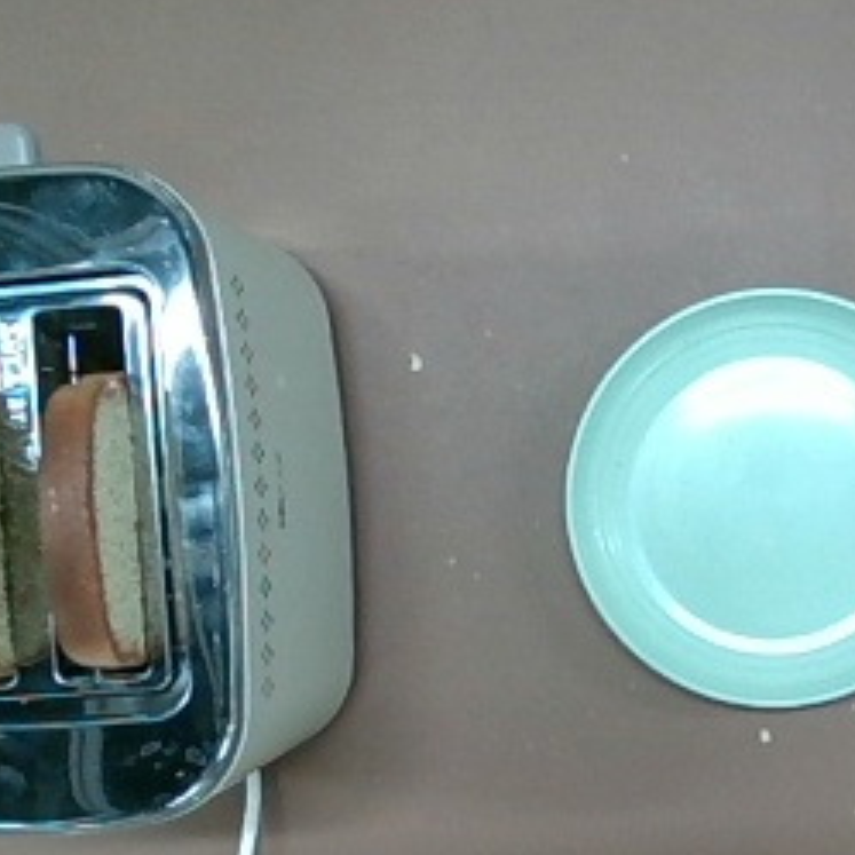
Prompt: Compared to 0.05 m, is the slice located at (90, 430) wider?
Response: No

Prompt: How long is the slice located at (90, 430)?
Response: I'd put the slice located at (90, 430) at 0.101 m.

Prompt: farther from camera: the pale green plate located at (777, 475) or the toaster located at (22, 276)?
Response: The pale green plate lies farther out.

